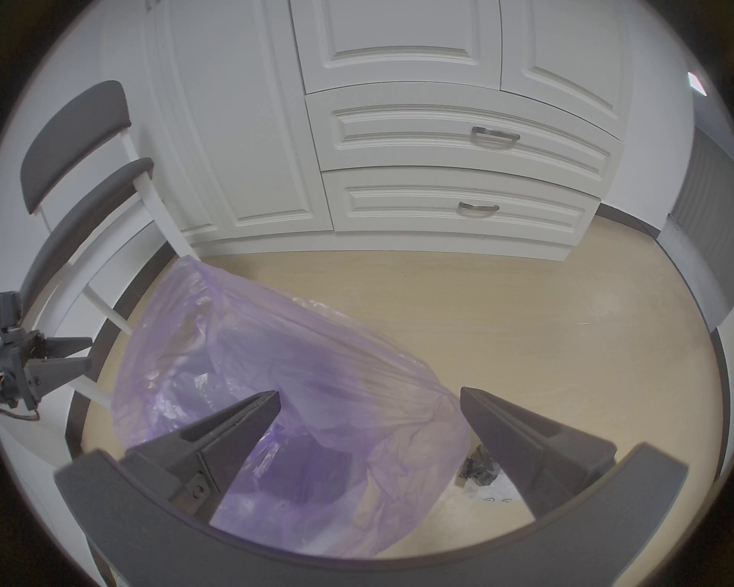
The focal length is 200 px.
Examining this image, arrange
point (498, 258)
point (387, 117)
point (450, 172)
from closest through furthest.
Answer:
1. point (387, 117)
2. point (450, 172)
3. point (498, 258)

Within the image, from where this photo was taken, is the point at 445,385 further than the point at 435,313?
No

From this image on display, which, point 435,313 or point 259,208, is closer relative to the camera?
point 435,313

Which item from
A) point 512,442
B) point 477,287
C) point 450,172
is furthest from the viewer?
point 477,287

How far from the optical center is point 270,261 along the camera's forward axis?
65.0 cm

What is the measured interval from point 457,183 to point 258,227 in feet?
1.975

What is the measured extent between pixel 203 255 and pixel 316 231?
0.605 metres

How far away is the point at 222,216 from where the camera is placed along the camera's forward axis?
558 millimetres

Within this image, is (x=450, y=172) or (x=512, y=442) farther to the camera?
(x=450, y=172)

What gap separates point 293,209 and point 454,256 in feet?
1.639

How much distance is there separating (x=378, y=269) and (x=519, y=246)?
45.0 centimetres

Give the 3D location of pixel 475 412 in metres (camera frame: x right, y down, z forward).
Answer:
(0.049, 0.054, 0.075)

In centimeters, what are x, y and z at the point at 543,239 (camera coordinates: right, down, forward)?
(53.3, -16.5, 46.7)

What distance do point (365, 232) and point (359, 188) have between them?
14.0cm

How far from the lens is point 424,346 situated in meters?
0.406

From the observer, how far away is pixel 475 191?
417 millimetres

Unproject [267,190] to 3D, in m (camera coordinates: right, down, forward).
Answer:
(-0.281, -0.291, 0.481)

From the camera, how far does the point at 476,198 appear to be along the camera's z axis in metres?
0.432

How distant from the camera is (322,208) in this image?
20.38 inches

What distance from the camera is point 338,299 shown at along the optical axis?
20.13 inches

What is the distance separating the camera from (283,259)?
65.1 cm

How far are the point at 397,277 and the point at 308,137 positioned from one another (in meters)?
0.418

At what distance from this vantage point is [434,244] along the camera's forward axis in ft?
1.870
